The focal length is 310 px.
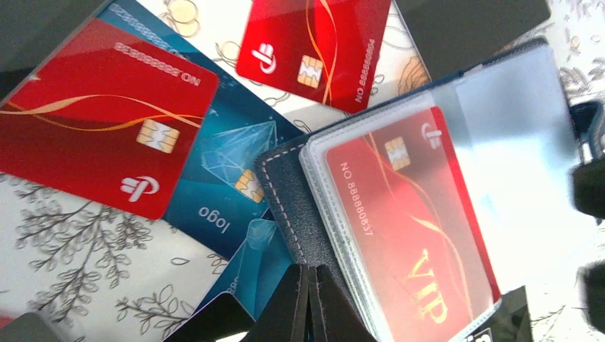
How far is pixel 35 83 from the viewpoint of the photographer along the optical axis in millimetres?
93

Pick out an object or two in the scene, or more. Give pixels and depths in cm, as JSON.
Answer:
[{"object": "red VIP card", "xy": [410, 221], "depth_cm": 11.3}]

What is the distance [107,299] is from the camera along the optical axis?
0.326 feet

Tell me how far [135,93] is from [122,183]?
0.030 meters

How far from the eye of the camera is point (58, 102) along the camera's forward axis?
0.095m

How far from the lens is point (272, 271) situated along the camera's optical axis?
115mm

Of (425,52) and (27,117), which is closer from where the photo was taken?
(27,117)

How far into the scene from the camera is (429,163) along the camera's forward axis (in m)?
0.117

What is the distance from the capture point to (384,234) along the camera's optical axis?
11.0cm

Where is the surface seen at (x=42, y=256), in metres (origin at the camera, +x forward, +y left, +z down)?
(0.094, 0.080, 0.027)

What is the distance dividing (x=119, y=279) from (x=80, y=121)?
5.2 centimetres

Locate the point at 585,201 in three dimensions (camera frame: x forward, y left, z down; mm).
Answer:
(96, -88, 10)

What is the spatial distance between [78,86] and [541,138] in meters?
0.182

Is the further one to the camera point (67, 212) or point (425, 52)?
point (425, 52)

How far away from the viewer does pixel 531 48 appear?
13.5 cm

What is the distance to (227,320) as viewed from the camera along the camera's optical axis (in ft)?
0.362

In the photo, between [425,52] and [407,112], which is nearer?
[407,112]

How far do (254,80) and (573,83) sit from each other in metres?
0.173
